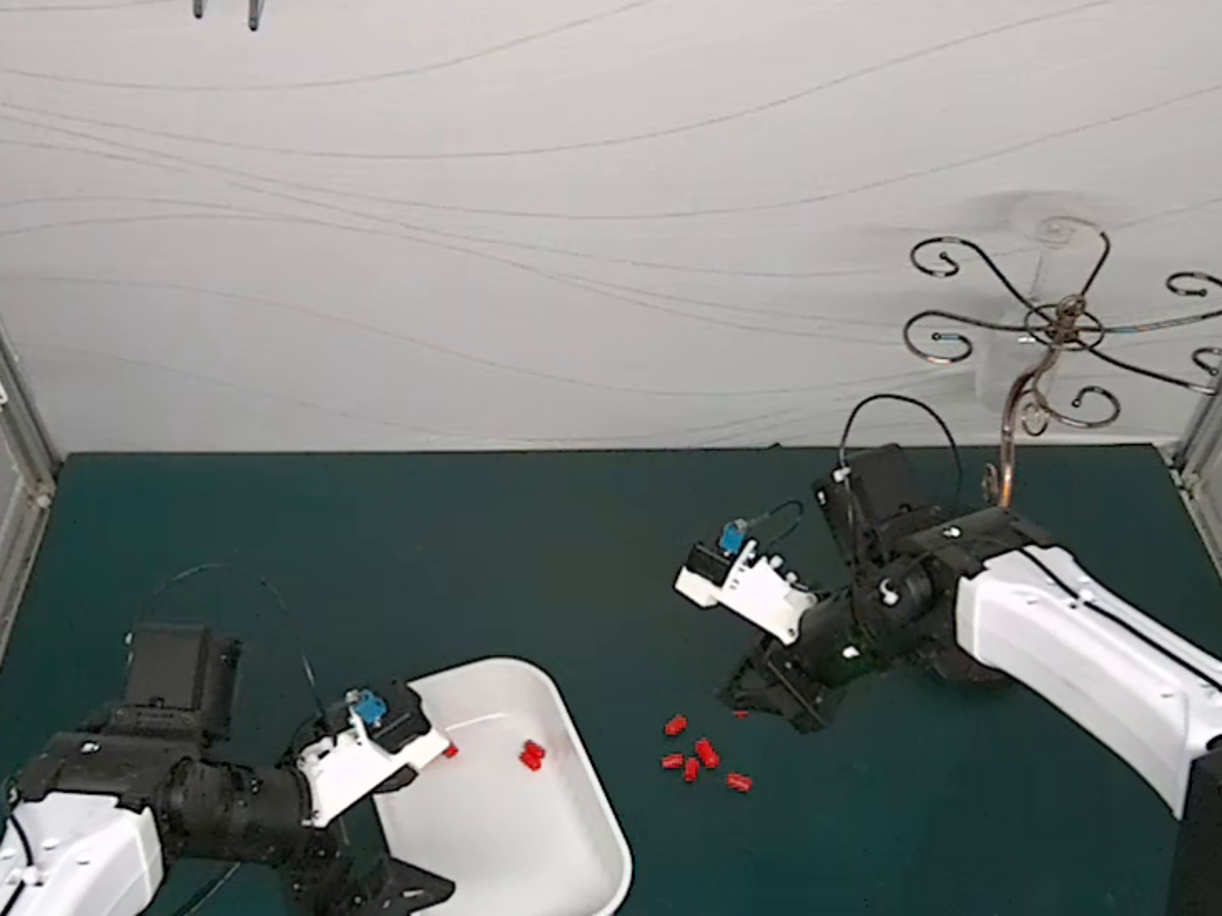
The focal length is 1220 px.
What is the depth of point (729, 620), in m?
0.836
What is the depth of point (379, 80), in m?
0.953
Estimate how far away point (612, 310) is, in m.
1.143
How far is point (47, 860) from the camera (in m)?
0.539
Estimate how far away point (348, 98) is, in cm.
97.1
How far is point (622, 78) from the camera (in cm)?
94.5
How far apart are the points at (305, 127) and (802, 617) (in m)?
0.567
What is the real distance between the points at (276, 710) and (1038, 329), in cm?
59.9
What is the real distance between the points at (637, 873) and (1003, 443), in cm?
45.4
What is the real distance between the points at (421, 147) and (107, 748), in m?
0.606
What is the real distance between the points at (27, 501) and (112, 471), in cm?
10.2
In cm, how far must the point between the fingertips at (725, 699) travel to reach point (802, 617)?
11.1
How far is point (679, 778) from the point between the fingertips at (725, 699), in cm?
12.3
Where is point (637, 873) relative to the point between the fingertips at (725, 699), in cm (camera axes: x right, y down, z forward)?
-6.8, 12.4, -3.0
